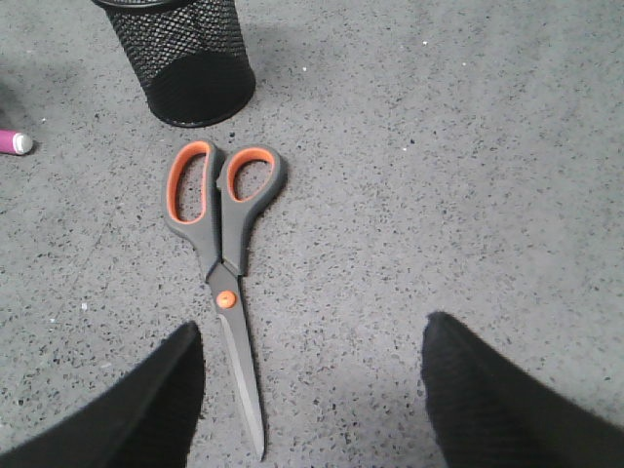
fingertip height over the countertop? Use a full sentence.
The fingertips are 12.5 cm off the countertop.
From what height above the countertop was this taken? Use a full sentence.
The lens's height over the countertop is 23.9 cm.
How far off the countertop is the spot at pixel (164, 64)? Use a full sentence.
The spot at pixel (164, 64) is 5.2 cm above the countertop.
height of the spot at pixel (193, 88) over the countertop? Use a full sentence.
The spot at pixel (193, 88) is 2.9 cm above the countertop.
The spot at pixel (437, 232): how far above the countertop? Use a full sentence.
The spot at pixel (437, 232) is 0.0 cm above the countertop.
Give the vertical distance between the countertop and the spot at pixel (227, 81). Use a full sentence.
The spot at pixel (227, 81) is 2.3 cm above the countertop.
